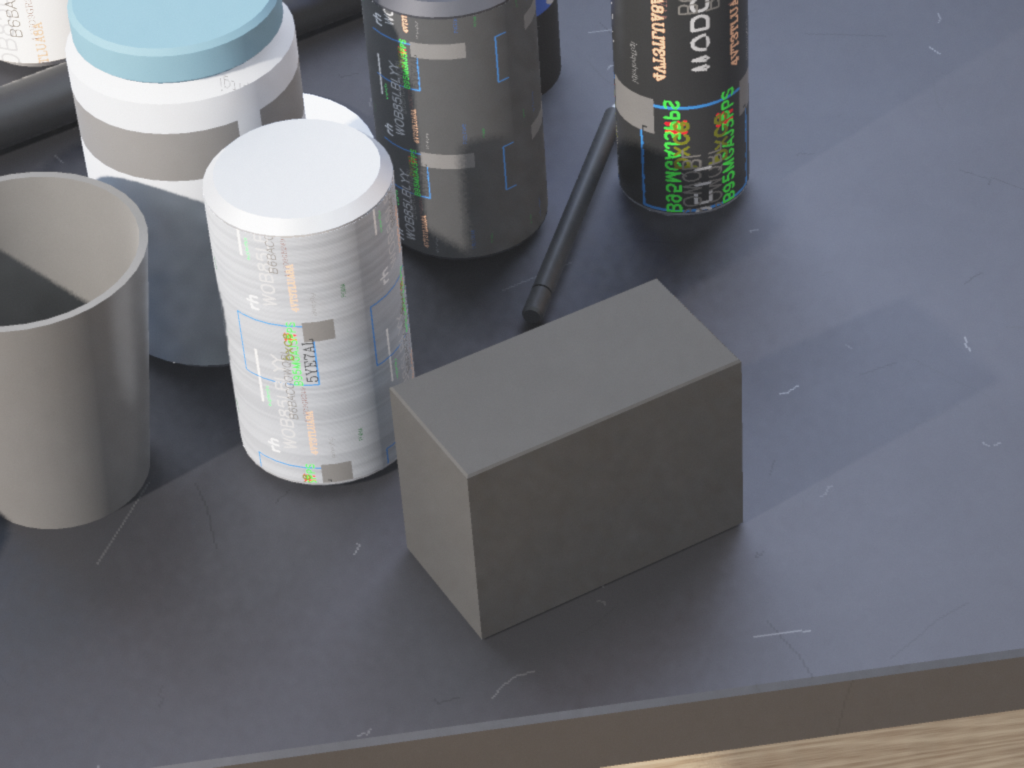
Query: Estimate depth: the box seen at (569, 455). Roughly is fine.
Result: Roughly 981 millimetres from the viewpoint.
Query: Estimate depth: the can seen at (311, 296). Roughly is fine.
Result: Roughly 1014 millimetres from the viewpoint.
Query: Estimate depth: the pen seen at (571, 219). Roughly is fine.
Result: Roughly 1175 millimetres from the viewpoint.
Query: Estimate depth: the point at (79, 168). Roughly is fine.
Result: Roughly 1235 millimetres from the viewpoint.
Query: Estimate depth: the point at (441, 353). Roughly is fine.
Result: Roughly 1129 millimetres from the viewpoint.
